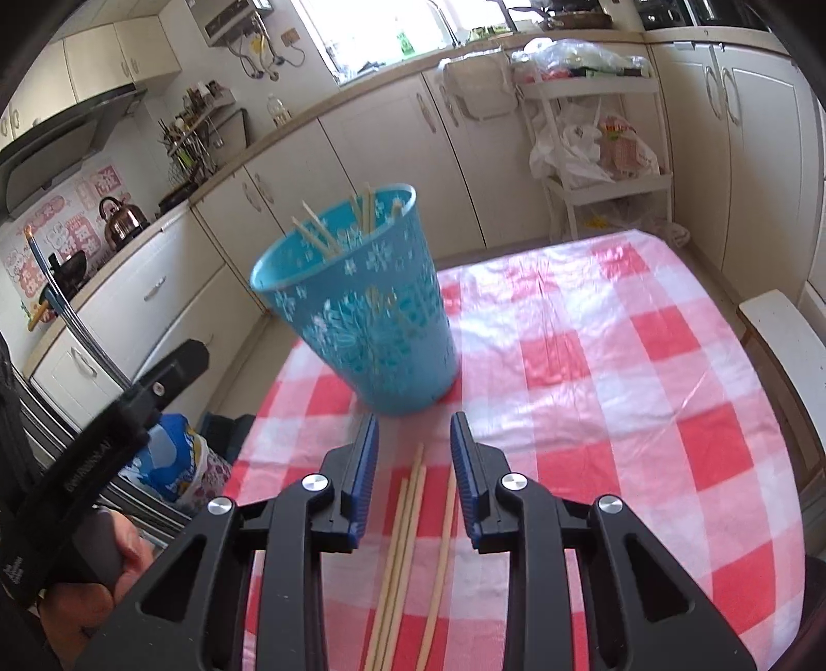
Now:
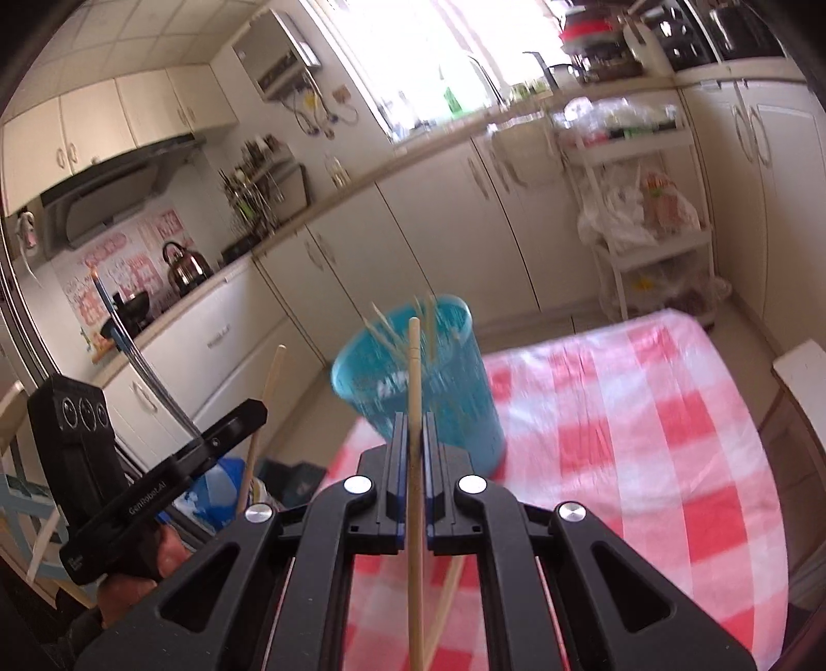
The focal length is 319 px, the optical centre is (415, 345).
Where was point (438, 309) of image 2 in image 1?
[376, 200]
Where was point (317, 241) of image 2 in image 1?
[255, 182]
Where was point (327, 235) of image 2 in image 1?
[265, 174]
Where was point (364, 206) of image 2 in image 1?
[304, 142]
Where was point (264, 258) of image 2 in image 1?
[201, 204]
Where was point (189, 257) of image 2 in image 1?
[126, 210]
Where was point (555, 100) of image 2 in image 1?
[514, 41]
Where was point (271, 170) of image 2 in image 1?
[211, 115]
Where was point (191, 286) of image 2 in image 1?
[127, 239]
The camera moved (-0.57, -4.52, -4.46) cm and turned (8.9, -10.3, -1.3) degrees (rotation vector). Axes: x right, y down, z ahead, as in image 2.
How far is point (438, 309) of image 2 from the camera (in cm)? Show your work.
In image 1: (376, 200)
Lens distortion: too large to triangulate
Estimated depth ≈ 30.4 cm
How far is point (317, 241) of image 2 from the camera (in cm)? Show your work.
In image 1: (255, 182)
Lens distortion: too large to triangulate
Estimated depth ≈ 121.4 cm
